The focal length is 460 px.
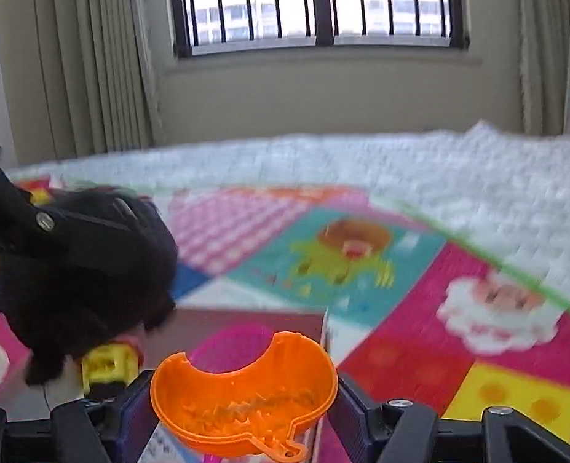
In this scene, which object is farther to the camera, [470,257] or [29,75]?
[29,75]

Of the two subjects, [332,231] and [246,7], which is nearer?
[332,231]

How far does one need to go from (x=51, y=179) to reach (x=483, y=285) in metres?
0.772

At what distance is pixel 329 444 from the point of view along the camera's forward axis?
0.894 ft

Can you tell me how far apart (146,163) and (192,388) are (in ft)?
3.515

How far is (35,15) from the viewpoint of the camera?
1.791 meters

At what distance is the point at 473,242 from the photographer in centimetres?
55.9

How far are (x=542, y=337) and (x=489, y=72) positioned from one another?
199.9 centimetres

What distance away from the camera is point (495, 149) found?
3.474 feet

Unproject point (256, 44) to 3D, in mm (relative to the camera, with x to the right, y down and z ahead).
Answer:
(-120, -871, 2003)

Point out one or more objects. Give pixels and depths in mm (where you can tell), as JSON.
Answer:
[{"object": "play mat", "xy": [512, 349], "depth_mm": 333}, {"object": "pink box", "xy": [315, 331]}, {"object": "orange toy dish", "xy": [244, 401], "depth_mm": 120}]

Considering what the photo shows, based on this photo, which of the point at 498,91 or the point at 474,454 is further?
the point at 498,91

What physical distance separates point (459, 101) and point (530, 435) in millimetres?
2215

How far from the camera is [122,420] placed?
0.089 meters

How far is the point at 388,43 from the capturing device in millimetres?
1966

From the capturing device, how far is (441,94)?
79.81 inches

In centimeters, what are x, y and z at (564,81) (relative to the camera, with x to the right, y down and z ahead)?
(134.6, -74.2, 181.6)

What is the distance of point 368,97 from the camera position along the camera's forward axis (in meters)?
2.062
